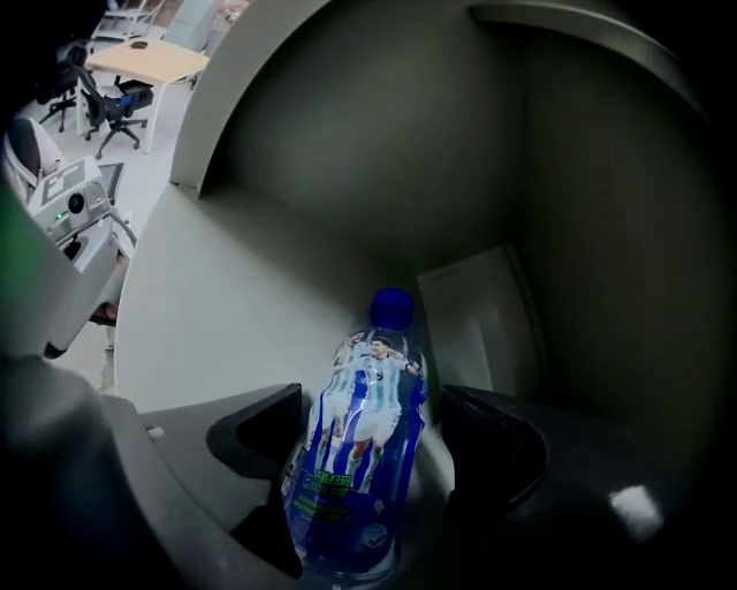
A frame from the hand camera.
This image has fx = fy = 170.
### What's the camera's distance to the surface at [476, 282] (cm)?
about 31.1 centimeters

### Tell me by how much the surface at [441, 257] is farther from the camera than the surface at [455, 221]. I need it in cm.
about 9.4 centimeters

### How far away does the surface at [243, 193] sit from the point where this was shot (cm)?
about 11.0 centimeters

### Please tell me the depth of the surface at [372, 152] as seen from the camera. I need it in cm.
about 10.9 centimeters

### Distance of the surface at [476, 282] relative to the surface at [413, 156] (cm)?
about 27.7 centimeters

### How far would I have to move to get from the surface at [372, 152] to the surface at [243, 193] in a straight line (cm)?
about 10.6 centimeters

